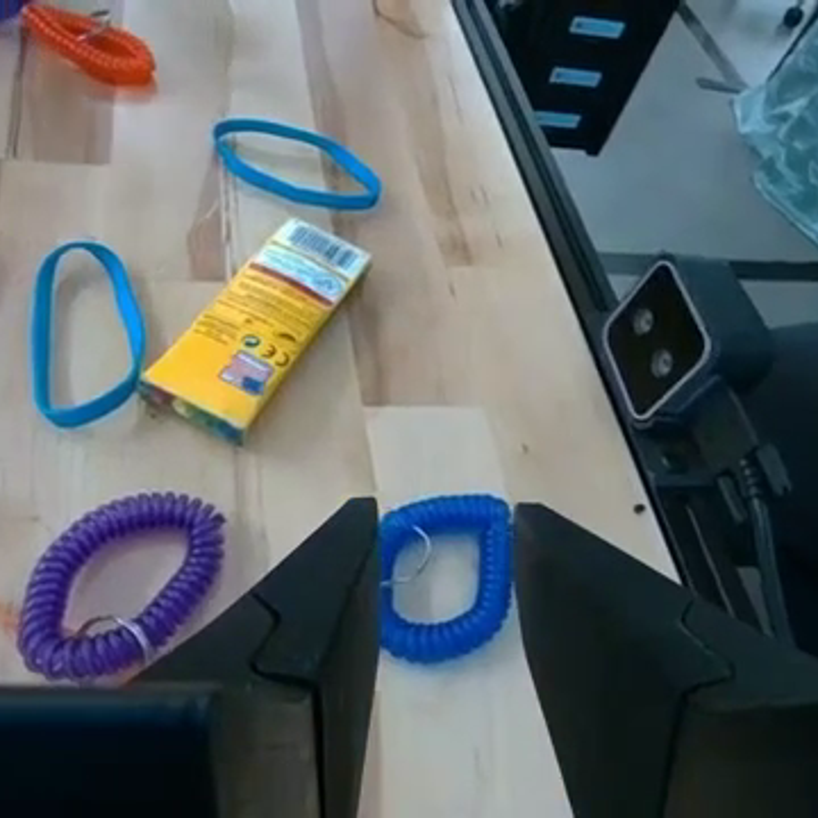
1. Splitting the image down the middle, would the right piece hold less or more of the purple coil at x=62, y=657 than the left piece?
Less.
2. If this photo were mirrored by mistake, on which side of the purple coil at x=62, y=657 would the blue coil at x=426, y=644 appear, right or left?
Left.
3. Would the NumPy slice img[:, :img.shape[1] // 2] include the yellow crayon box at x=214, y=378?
Yes.
